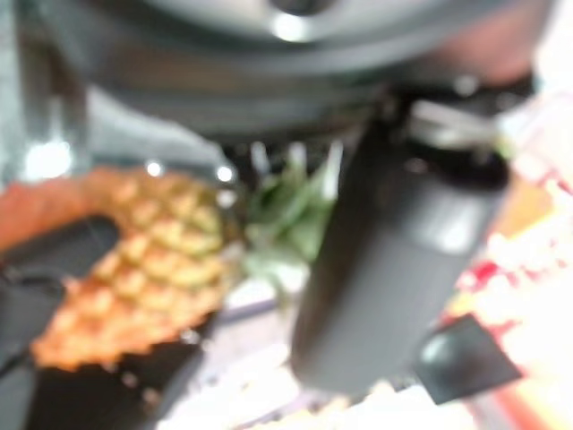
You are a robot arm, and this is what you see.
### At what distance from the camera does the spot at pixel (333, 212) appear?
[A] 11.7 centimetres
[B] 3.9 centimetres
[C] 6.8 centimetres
[C]

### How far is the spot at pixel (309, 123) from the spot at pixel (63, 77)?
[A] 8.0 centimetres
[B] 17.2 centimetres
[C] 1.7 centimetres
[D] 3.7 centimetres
[B]

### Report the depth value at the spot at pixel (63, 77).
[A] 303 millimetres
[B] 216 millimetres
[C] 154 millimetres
[C]

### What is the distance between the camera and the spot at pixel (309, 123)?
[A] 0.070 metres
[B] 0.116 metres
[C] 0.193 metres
[A]

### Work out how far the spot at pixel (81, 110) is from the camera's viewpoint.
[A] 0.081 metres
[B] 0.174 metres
[B]

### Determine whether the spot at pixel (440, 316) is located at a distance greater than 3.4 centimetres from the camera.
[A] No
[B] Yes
[B]

